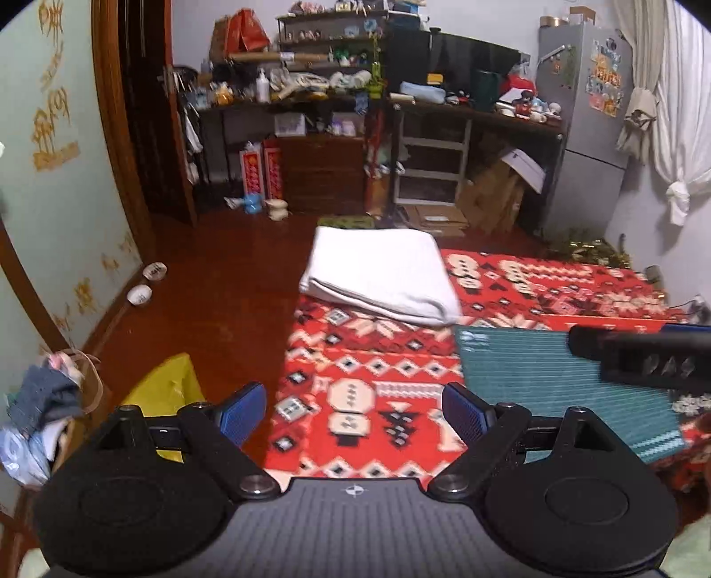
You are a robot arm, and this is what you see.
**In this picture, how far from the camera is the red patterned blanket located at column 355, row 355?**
0.495 m.

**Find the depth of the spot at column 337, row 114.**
1.643 m.

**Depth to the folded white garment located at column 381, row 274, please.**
0.589 m.

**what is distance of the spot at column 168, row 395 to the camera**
0.757 m.

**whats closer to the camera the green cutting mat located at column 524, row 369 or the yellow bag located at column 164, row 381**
The green cutting mat.

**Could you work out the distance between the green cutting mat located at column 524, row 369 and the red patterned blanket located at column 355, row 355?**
0.273 m.

